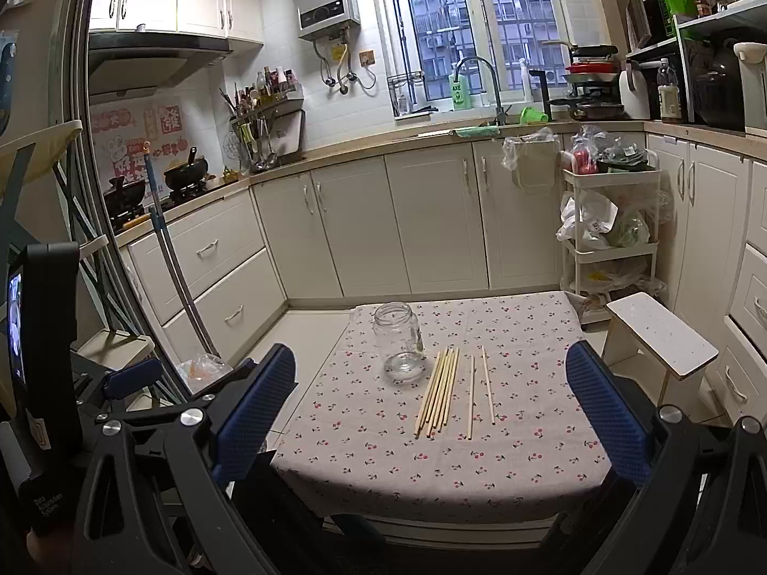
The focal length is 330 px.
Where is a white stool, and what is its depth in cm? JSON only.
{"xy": [644, 325], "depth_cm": 79.7}
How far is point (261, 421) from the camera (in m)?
0.083
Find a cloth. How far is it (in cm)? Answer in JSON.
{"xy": [348, 453], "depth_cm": 42.4}
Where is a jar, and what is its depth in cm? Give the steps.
Position in the image: (396, 332)
Edges: (377, 346), (420, 337)
Size in the image = sqrt((420 - 377)^2 + (346 - 337)^2) = 44 px
Actual size: about 8.1 cm
Depth = focal length * actual size / size in the image = 330 * 8.1 / 44 = 60.8 cm
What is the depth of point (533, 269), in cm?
143.2
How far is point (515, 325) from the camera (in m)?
0.674
